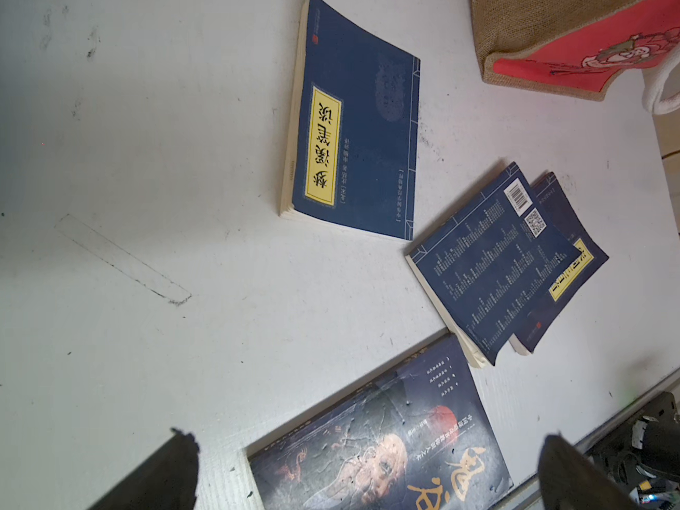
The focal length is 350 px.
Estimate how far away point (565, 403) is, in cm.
41.9
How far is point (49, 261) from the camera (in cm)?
22.1
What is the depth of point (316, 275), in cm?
30.0
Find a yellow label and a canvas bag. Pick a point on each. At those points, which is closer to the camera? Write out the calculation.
Yellow label: pixel (327, 107), depth: about 30.5 cm
Canvas bag: pixel (579, 14), depth: about 35.3 cm
Depths: 30.5 < 35.3
Answer: yellow label
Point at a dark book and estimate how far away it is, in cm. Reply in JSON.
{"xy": [375, 483], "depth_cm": 28.8}
